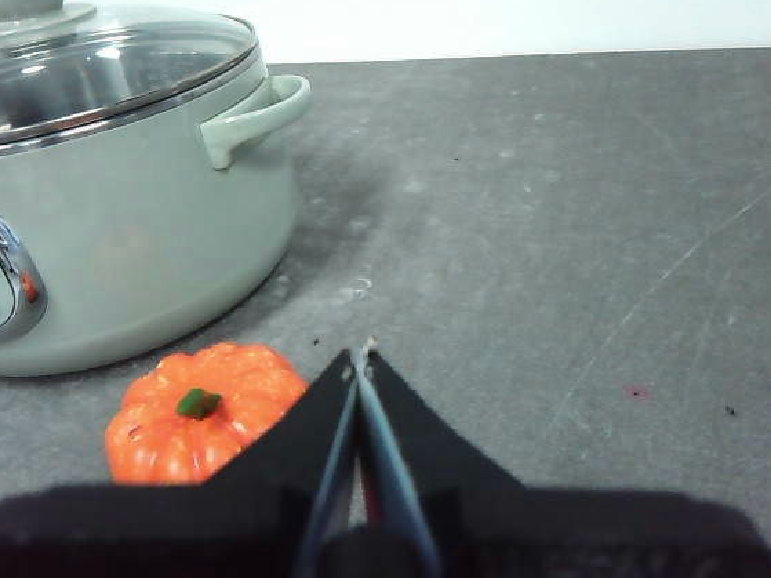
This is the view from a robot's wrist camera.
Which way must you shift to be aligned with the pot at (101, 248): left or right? Left
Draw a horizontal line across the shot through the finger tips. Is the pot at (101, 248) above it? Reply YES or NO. YES
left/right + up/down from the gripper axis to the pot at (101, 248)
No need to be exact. Left 117 mm and down 33 mm
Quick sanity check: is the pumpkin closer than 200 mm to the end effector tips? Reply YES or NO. YES
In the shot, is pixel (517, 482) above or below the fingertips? Below
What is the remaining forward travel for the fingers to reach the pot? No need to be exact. Around 151 mm
